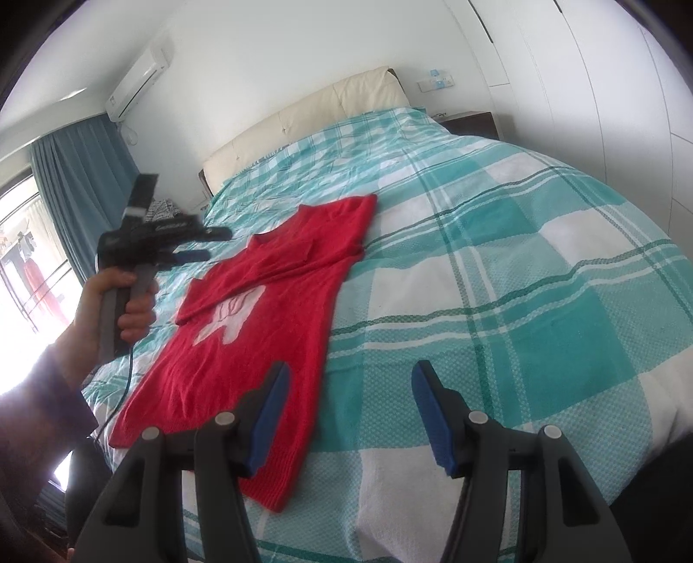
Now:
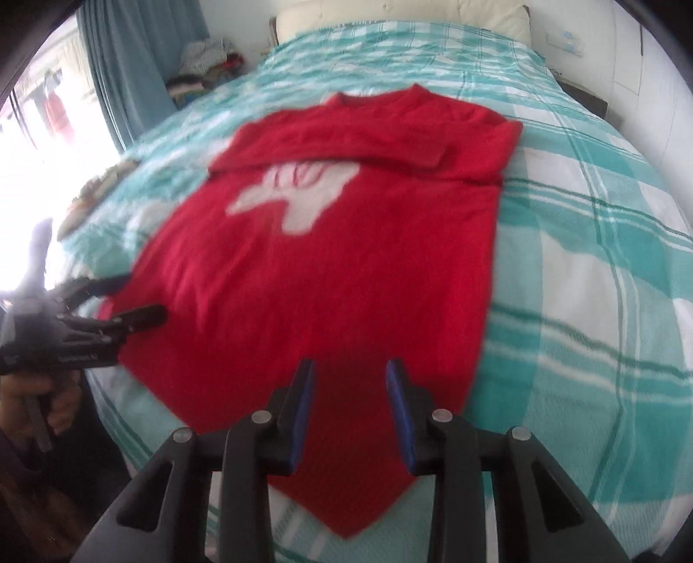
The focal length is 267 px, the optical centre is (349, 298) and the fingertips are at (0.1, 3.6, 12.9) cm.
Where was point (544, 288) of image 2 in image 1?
[371, 302]
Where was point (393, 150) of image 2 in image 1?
[278, 264]
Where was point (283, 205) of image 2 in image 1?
[223, 329]
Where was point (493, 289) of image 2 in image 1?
[334, 321]
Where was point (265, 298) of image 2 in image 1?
[215, 382]
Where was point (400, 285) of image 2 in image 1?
[282, 344]
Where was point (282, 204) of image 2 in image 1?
[223, 328]
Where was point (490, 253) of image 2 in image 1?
[333, 302]
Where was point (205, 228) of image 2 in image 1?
[181, 357]
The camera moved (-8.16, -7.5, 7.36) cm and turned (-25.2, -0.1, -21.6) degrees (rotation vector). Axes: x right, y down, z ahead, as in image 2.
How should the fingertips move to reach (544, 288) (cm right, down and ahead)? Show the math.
In image 1: (371, 302)
Lens distortion: too large to triangulate
Estimated depth ≈ 12.9 cm
Right of the camera ≈ 11.8 cm
Down from the camera ≈ -0.6 cm
From the fingertips = (right, down, depth) - fingertips = (11.8, -0.6, 12.9) - (0.1, 3.6, 12.9) = (11.7, -4.2, 0.0) cm
Between the fingers? no
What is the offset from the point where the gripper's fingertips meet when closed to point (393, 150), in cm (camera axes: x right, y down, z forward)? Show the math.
In image 1: (278, 264)
Lens distortion: too large to triangulate
Estimated depth ≈ 23.1 cm
Right of the camera ≈ 4.4 cm
Down from the camera ≈ -14.5 cm
From the fingertips = (right, down, depth) - fingertips = (4.4, -14.5, 23.1) - (0.1, 3.6, 12.9) = (4.3, -18.1, 10.2) cm
Between the fingers? no
